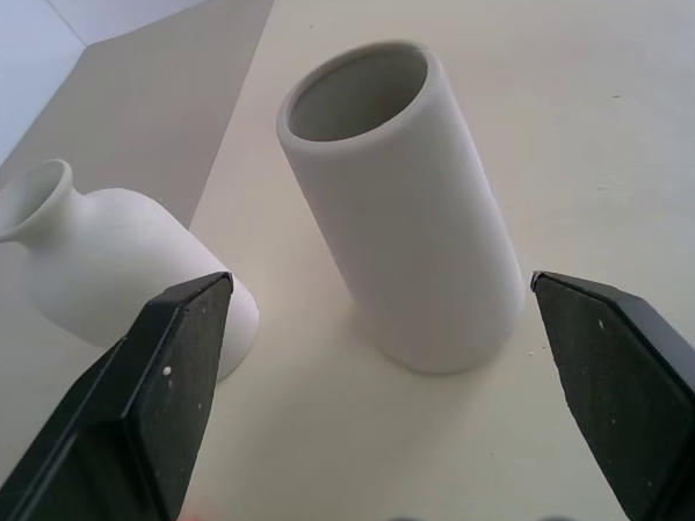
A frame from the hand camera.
The spot at (20, 134) or the spot at (436, 77): which one is nearer the camera? -> spot at (436, 77)
Give me the depth of the spot at (408, 382). Measure in inches. -> 8.5
Give an estimate of the distance between the spot at (408, 382) and the spot at (436, 77). Measure in inches. -> 5.4
Say the depth of the spot at (547, 281). Measure in inches. -> 4.1
Estimate the camera's range to the spot at (35, 258). Measure in inches. -> 7.5
Camera distance of the spot at (455, 178), in inches? -> 5.7
Please give distance of the spot at (35, 258) from the spot at (20, 134). Measure in inches. -> 23.8
